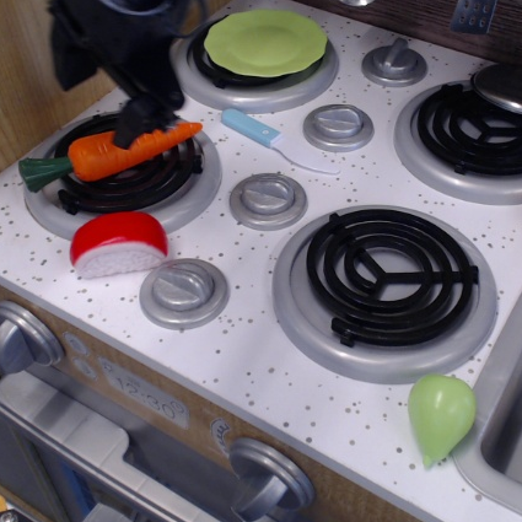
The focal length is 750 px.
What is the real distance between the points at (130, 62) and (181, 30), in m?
0.036
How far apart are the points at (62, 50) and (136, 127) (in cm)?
6.3
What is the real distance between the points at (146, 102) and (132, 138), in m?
0.029
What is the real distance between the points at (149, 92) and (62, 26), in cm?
6.2
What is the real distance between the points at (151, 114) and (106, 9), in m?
0.062
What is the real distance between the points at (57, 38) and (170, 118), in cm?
8.0
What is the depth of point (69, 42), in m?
0.418
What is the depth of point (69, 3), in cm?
40.5
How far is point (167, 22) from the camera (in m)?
0.399
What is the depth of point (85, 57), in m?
0.445
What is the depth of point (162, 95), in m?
0.400
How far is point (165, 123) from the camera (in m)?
0.415
